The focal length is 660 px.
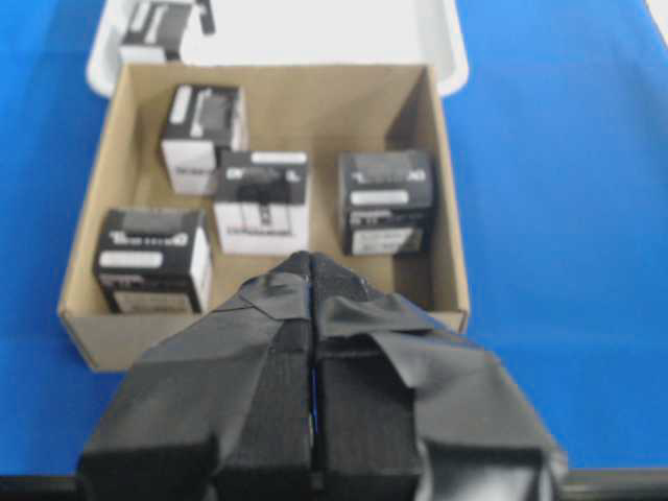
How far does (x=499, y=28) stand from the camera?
0.560 meters

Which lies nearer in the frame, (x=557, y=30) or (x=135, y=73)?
(x=135, y=73)

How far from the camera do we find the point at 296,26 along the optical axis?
22.04 inches

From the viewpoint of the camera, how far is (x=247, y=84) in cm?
44.9

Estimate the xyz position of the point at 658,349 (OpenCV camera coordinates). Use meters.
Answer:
(0.196, 0.060, 0.387)

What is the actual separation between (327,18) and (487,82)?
150 mm

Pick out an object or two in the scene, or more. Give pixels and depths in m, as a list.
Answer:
- cardboard box [94, 333]: 0.342 m

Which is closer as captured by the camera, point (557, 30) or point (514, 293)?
point (514, 293)

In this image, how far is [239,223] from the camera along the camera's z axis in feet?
1.310

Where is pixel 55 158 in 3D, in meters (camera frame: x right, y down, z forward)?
(-0.189, -0.063, 0.470)

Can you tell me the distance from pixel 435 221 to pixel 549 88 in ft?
0.646

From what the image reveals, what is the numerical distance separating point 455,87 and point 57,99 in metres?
0.298

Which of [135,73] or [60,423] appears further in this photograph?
[135,73]

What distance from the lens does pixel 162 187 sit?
0.455m

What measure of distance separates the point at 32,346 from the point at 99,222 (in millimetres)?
84

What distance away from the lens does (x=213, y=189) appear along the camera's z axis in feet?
1.462

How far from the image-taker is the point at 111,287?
36.8 cm

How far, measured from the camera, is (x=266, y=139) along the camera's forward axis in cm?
48.4
